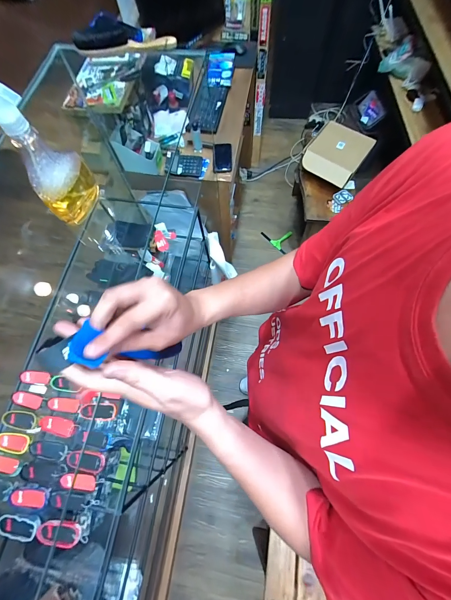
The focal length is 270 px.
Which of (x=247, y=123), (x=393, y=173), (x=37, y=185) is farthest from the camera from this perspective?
(x=247, y=123)

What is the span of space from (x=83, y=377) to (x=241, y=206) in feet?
5.847

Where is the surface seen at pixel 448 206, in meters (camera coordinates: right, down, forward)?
(0.175, -0.074, 0.210)

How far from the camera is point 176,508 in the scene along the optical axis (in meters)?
1.302

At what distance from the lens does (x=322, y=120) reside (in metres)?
2.096

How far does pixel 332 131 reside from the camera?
129.6 centimetres

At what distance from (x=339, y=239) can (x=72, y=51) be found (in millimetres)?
859

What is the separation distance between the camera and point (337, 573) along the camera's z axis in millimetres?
252

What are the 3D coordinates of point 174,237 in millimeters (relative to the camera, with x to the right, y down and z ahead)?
(-195, -239, 1016)

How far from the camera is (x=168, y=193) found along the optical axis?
1.098m

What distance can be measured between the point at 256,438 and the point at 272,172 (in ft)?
6.689

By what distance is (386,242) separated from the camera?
0.788 ft

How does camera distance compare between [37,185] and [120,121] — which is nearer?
[37,185]

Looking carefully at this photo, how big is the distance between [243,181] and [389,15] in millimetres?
1103

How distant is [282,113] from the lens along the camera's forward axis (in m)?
2.102

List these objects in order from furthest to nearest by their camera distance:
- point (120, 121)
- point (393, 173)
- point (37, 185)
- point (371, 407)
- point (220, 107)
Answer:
point (220, 107) > point (120, 121) > point (37, 185) > point (393, 173) > point (371, 407)

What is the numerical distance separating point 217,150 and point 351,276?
95.3cm

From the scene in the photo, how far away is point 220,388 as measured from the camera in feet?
4.921

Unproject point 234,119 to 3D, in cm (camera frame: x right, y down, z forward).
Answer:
(4.0, -83.0, 122.9)

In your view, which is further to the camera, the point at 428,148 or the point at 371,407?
the point at 428,148

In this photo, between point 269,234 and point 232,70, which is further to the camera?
point 269,234

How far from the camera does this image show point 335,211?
1.281 m

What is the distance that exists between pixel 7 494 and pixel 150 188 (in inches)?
41.27
